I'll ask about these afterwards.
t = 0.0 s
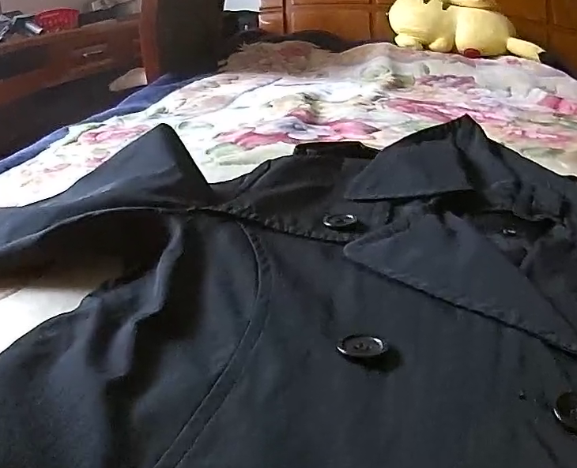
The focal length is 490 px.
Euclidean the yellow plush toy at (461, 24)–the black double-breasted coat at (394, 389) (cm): 152.2
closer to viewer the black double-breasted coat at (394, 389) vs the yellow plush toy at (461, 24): black double-breasted coat
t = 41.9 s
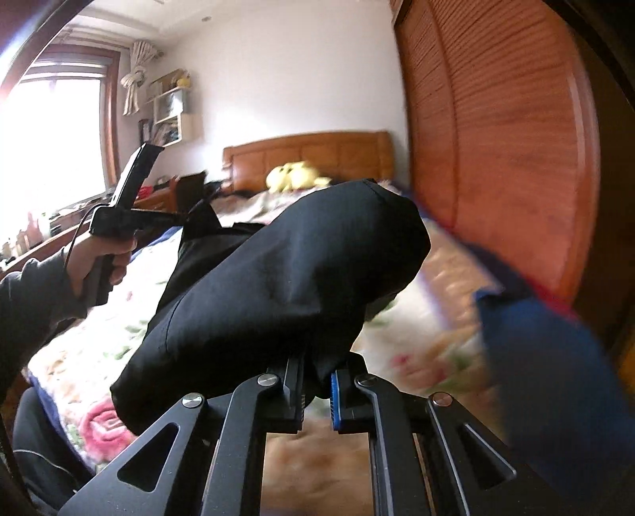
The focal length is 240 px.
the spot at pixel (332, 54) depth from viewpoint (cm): 151.6
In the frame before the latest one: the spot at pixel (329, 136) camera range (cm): 64.6
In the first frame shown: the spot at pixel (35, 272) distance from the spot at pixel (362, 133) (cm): 46.9
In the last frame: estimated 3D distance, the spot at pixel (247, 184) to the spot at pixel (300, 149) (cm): 53.4
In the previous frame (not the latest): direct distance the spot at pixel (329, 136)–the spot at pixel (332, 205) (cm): 29.2
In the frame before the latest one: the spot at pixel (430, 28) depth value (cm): 145.4
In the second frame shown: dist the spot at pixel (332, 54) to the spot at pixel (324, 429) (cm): 234.3
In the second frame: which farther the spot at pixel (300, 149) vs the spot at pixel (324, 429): spot at pixel (300, 149)
